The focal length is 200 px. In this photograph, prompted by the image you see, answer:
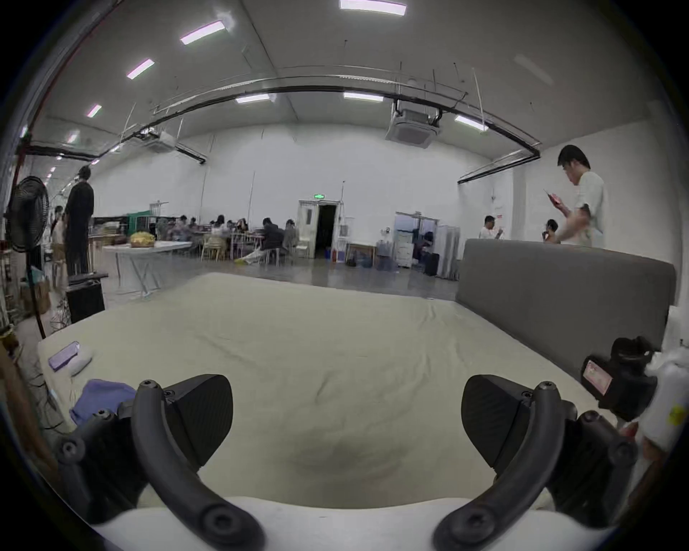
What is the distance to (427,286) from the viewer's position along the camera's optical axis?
16.624 feet

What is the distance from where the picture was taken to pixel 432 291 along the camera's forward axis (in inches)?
178.33

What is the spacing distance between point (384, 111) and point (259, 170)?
4.955 m

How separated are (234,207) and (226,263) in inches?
137.83

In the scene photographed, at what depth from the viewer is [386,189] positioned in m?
6.825

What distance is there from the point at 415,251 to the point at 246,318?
768.9 cm

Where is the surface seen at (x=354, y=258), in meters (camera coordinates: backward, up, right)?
(-6.752, 0.599, 0.318)

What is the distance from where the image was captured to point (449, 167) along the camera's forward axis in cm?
656.1

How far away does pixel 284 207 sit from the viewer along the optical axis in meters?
6.964

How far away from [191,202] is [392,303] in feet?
30.964

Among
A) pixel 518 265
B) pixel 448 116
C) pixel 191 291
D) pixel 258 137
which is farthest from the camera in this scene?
pixel 258 137

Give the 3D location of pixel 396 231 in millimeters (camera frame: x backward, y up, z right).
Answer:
(-7427, 1696, 1943)

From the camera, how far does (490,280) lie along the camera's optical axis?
42.21 inches

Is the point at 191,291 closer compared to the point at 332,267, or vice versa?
the point at 191,291

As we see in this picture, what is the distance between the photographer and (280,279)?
152.91 inches

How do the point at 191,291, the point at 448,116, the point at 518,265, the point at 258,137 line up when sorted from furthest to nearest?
the point at 258,137
the point at 448,116
the point at 191,291
the point at 518,265

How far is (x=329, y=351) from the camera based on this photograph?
0.639m

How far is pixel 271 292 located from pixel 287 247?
4406 millimetres

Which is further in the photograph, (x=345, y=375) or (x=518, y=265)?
(x=518, y=265)

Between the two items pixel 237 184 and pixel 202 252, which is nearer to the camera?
pixel 202 252

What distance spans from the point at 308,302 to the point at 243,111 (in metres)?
8.050

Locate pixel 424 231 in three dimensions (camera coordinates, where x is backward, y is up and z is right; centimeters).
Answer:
(-747.5, 175.7, 312.0)

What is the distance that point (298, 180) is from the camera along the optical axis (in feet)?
22.236
